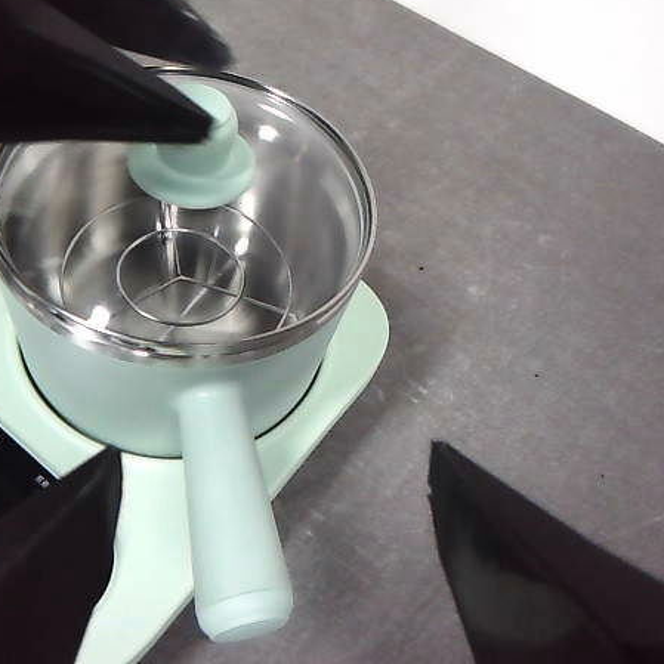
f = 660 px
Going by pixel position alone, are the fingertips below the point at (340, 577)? no
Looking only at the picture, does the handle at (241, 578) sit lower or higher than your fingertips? lower
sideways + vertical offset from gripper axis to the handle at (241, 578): left: 11 millimetres, down: 83 millimetres
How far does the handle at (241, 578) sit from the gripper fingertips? 104 millimetres
